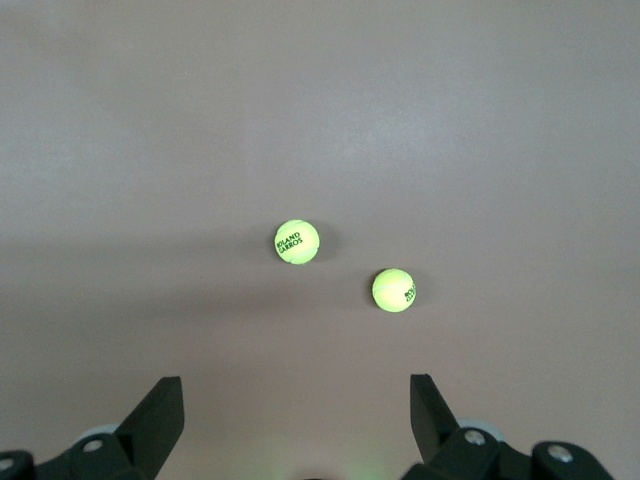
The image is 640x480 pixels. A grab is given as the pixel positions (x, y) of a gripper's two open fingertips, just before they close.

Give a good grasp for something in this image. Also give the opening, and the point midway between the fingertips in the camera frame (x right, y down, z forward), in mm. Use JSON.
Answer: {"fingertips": [[271, 230], [323, 251]], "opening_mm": 88, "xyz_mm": [-39, -1, 616]}

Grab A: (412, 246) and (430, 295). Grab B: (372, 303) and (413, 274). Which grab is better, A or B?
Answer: B

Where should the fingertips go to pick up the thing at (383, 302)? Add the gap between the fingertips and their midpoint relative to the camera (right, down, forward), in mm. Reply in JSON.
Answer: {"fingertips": [[369, 301], [417, 275]], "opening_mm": 87, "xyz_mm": [113, 76, 620]}

